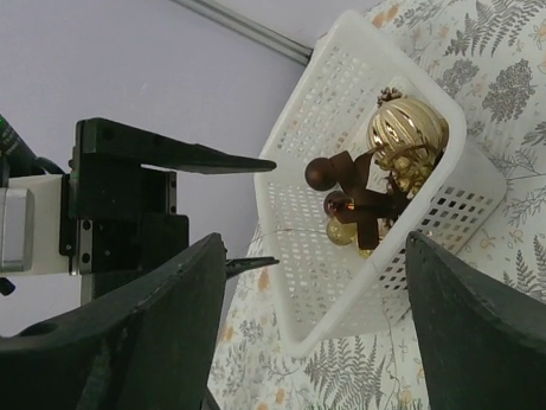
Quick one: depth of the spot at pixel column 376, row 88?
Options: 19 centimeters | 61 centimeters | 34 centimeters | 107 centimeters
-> 61 centimeters
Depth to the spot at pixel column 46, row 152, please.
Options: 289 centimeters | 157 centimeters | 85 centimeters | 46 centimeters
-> 85 centimeters
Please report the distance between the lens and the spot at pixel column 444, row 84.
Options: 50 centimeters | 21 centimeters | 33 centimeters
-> 50 centimeters
